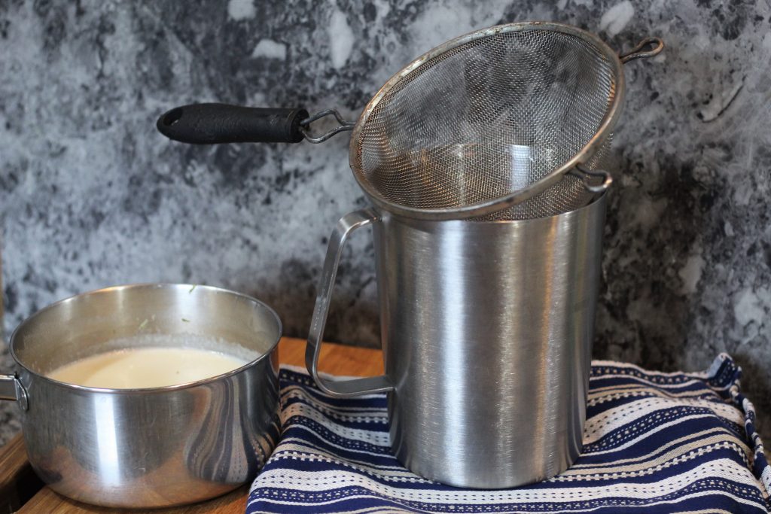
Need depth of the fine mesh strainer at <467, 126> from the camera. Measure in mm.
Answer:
About 856 mm.
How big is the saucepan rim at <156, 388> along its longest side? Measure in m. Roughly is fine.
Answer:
About 0.16 m.
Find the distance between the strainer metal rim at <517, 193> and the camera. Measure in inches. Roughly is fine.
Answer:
About 28 in.
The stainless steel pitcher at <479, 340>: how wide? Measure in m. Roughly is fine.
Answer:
About 0.16 m.
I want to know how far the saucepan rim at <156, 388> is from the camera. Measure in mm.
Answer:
About 762 mm.
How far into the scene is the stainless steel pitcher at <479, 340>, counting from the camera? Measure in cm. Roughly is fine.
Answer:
About 77 cm.
